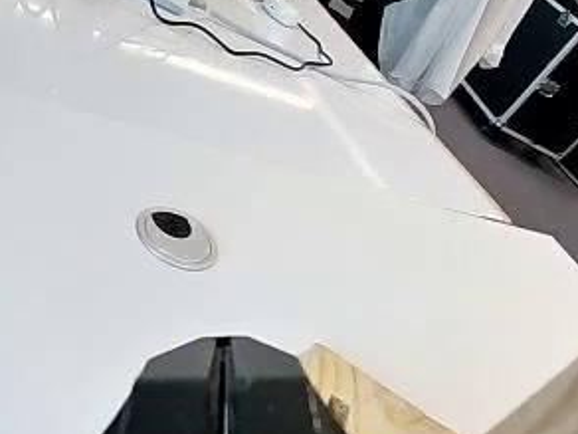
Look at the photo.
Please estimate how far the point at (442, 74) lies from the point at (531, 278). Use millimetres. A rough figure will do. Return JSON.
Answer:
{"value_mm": 1453}
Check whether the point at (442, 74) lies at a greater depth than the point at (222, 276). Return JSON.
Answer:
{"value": true}
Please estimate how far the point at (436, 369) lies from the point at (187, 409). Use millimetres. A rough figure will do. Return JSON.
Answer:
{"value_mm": 410}
